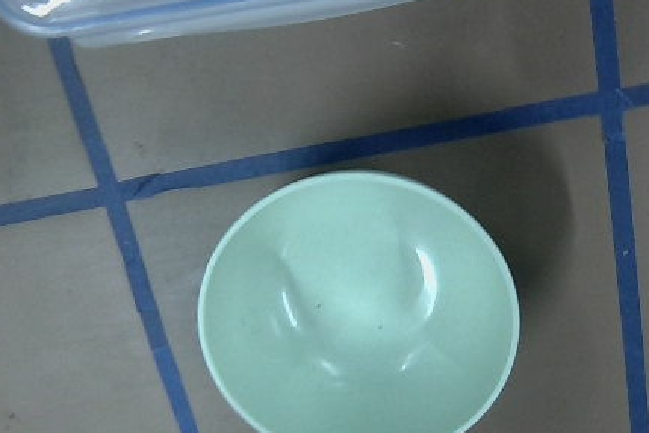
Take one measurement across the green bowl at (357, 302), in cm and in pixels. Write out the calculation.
Real span: about 13.3 cm
Edges: (198, 317), (518, 317)
Apparent span = 518 - 198 = 320 px
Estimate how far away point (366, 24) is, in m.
0.310
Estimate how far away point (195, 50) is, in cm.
31.6
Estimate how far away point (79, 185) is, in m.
0.336
